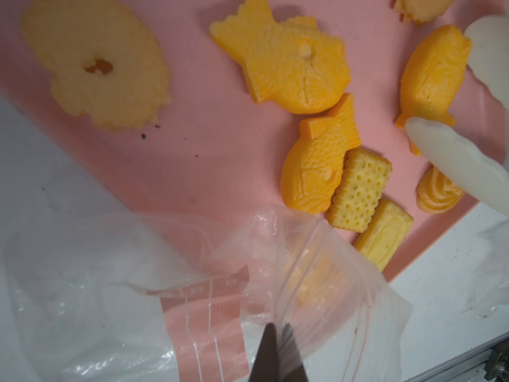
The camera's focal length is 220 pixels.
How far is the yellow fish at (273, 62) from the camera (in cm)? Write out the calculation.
Real size ≈ 4.0 cm
Endpoints: (246, 81), (320, 31)
Size in pixels = √((320 − 246)² + (81 − 31)²) = 89 px
Distance = focal length × real size / size in pixels = 220 × 4.0 / 89 = 9.9 cm
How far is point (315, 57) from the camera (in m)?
0.099
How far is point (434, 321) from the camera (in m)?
0.257
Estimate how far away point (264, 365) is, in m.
0.067
